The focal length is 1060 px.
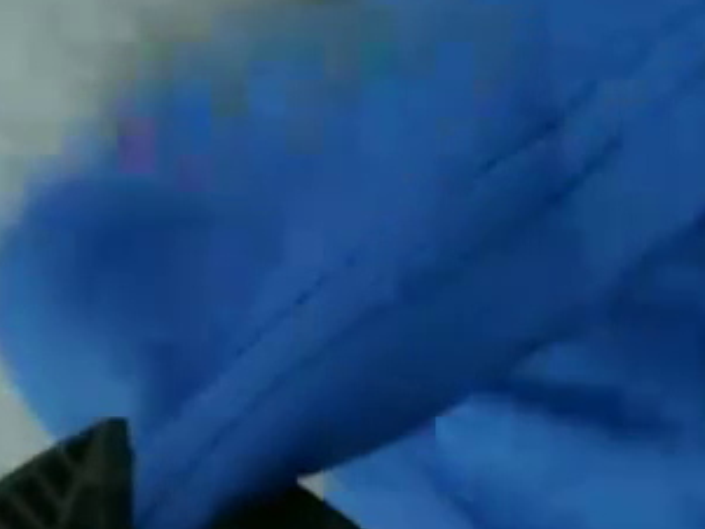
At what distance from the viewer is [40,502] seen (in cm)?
11.1

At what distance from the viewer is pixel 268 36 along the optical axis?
0.245 metres

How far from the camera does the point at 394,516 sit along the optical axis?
230mm

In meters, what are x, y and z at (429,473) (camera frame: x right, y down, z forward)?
(0.016, 0.044, 0.228)

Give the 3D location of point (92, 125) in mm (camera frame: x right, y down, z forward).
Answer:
(-65, -35, 261)

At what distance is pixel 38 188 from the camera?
0.861 ft

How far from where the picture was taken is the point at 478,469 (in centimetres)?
22.5

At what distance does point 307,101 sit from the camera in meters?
0.233

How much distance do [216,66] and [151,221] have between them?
40 millimetres

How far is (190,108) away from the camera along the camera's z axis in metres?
0.243

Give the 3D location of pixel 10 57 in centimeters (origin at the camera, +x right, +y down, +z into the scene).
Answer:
(-8.9, -5.4, 26.7)

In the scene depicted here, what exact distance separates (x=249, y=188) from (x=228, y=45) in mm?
39

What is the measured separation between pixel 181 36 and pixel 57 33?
0.035m

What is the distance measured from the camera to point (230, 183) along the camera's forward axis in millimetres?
237

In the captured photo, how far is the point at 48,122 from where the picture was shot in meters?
0.264
